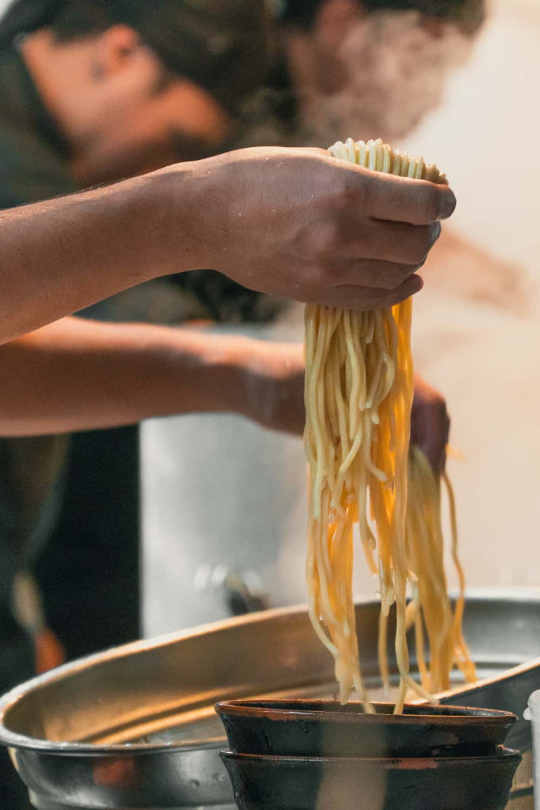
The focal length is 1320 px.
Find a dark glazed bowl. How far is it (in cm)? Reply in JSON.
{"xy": [361, 729], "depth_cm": 67.5}
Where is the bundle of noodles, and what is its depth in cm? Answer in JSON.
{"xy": [361, 454], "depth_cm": 80.7}
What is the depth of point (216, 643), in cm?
97.3
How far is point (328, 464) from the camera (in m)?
0.806
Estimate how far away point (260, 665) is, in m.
0.983
